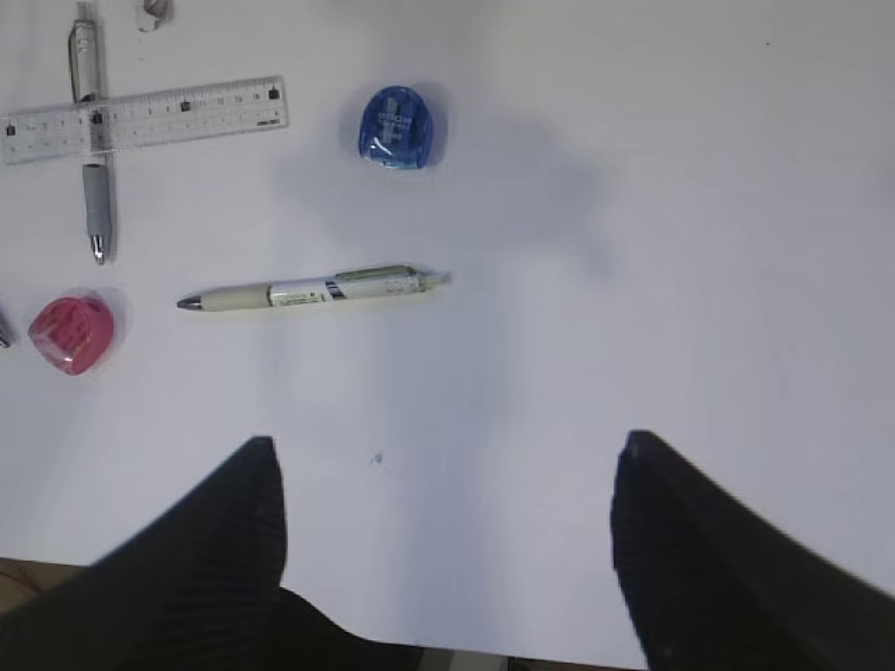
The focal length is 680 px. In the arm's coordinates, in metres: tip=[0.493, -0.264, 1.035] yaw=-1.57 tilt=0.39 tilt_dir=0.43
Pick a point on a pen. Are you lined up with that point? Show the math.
Pen: at (315, 292)
Where the gripper would land: (511, 322)
Offset right in the image: about -0.105 m
Offset up in the image: about 0.015 m
Image right, in the arm's axes = (cos(yaw), sin(yaw)) = (cos(-1.57), sin(-1.57)) = (0.001, -1.000)
Image up, in the arm's axes = (-sin(yaw), cos(yaw)) = (1.000, 0.001)
Move = offset right * image right + offset up * image up = -0.105 * (0.001, -1.000) + 0.015 * (1.000, 0.001) = (0.015, 0.105) m
Target = tip + move = (0.493, -0.264) + (0.015, 0.105) = (0.508, -0.159) m
Length of the move = sqrt(0.015^2 + 0.105^2) = 0.106 m
Lined up (within 0.02 m)? 0.106 >= 0.02, so no
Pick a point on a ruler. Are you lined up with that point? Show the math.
Ruler: at (147, 118)
Where the gripper would land: (511, 322)
Offset right in the image: about -0.207 m
Offset up in the image: about 0.113 m
Image right, in the arm's axes = (cos(yaw), sin(yaw)) = (cos(-1.57), sin(-1.57)) = (0.001, -1.000)
Image up, in the arm's axes = (-sin(yaw), cos(yaw)) = (1.000, 0.001)
Move = offset right * image right + offset up * image up = -0.207 * (0.001, -1.000) + 0.113 * (1.000, 0.001) = (0.113, 0.207) m
Target = tip + move = (0.493, -0.264) + (0.113, 0.207) = (0.606, -0.057) m
Length of the move = sqrt(0.113^2 + 0.207^2) = 0.236 m
Lined up (within 0.02 m)? 0.236 >= 0.02, so no
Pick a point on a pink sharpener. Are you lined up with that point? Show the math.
Pink sharpener: at (70, 332)
Where the gripper would land: (511, 322)
Offset right in the image: about -0.240 m
Offset up in the image: about -0.007 m
Image right, in the arm's axes = (cos(yaw), sin(yaw)) = (cos(-1.57), sin(-1.57)) = (0.001, -1.000)
Image up, in the arm's axes = (-sin(yaw), cos(yaw)) = (1.000, 0.001)
Move = offset right * image right + offset up * image up = -0.240 * (0.001, -1.000) + (-0.007) * (1.000, 0.001) = (-0.007, 0.240) m
Target = tip + move = (0.493, -0.264) + (-0.007, 0.240) = (0.486, -0.024) m
Length of the move = sqrt((-0.007)^2 + 0.240^2) = 0.240 m
Lined up (within 0.02 m)? 0.240 >= 0.02, so no
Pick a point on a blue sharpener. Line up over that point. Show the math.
Blue sharpener: at (395, 126)
Where the gripper would land: (511, 322)
Offset right in the image: about -0.060 m
Offset up in the image: about 0.102 m
Image right, in the arm's axes = (cos(yaw), sin(yaw)) = (cos(-1.57), sin(-1.57)) = (0.001, -1.000)
Image up, in the arm's axes = (-sin(yaw), cos(yaw)) = (1.000, 0.001)
Move = offset right * image right + offset up * image up = -0.060 * (0.001, -1.000) + 0.102 * (1.000, 0.001) = (0.102, 0.060) m
Target = tip + move = (0.493, -0.264) + (0.102, 0.060) = (0.595, -0.204) m
Length of the move = sqrt(0.102^2 + 0.060^2) = 0.118 m
Lined up to begin with (within 0.02 m)? 0.118 >= 0.02, so no
